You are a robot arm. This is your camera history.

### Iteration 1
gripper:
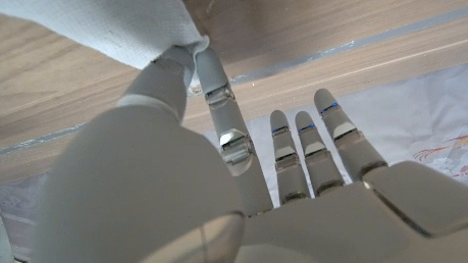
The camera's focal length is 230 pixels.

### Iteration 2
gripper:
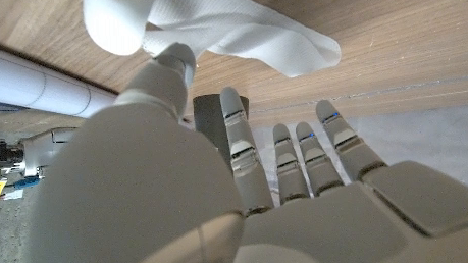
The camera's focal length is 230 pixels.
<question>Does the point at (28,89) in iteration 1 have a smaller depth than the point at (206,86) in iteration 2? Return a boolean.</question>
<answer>True</answer>
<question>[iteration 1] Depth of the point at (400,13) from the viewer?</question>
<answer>14.1cm</answer>
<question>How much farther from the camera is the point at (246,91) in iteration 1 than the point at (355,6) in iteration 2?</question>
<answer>12.1cm</answer>
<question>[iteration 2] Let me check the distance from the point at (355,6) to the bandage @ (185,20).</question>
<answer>10.2cm</answer>
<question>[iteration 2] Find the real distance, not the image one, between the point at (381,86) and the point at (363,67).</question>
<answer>10.8cm</answer>
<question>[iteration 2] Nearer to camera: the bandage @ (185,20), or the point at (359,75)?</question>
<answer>The bandage @ (185,20)</answer>
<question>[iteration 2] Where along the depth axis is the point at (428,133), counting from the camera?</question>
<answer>47.0cm</answer>
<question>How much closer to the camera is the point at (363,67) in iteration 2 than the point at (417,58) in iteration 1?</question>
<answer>3.5cm</answer>
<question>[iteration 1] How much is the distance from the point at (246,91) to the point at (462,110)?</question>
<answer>41.2cm</answer>
